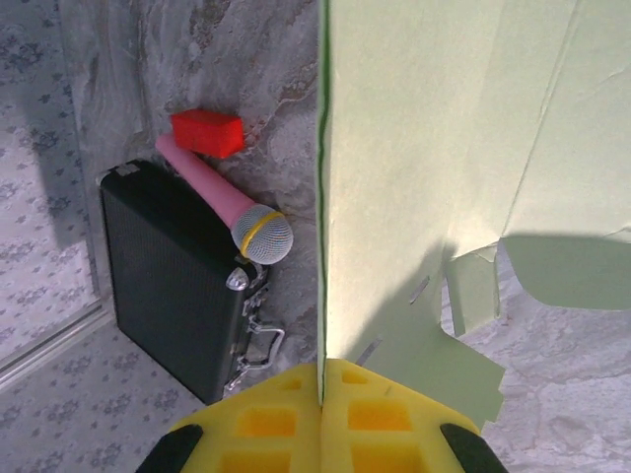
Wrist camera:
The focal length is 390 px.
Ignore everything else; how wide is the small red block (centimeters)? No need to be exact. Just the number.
4
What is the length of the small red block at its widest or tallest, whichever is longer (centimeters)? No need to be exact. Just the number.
7
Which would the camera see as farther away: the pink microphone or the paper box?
pink microphone
